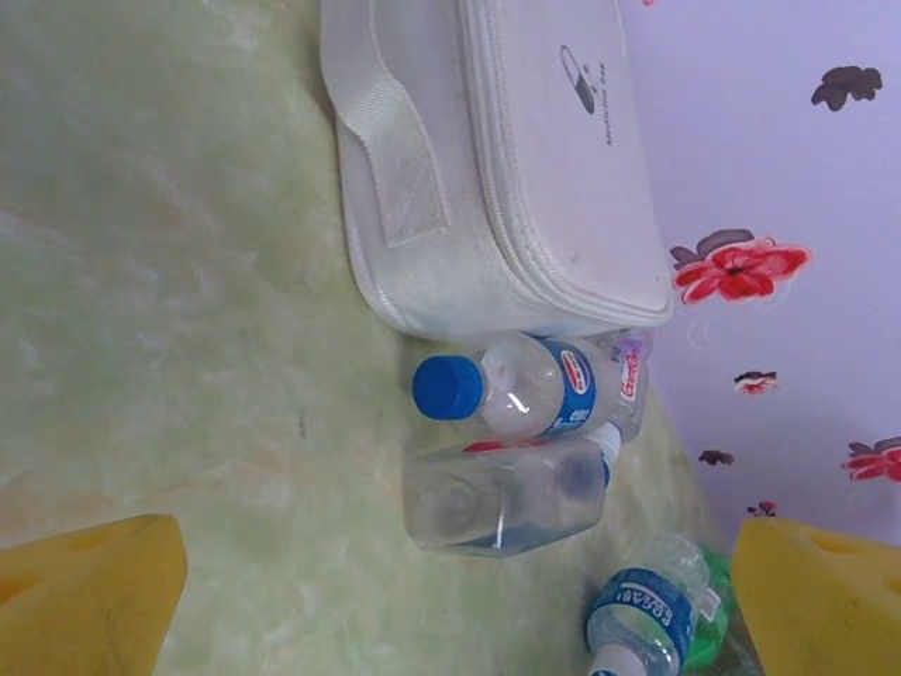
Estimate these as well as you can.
To bring the Pocari bottle located at (639, 627) to the middle of the view, should the image content be dragged left or right?
a) right
b) left

b

Does hugging the left side of the frame give less or more clearance from the Pocari bottle located at (639, 627) than hugging the right side?
a) more
b) less

a

If the camera image were accidentally flipped horizontally once, which side of the gripper would the blue label located at (580, 387) be on, left or right?
a) left
b) right

a

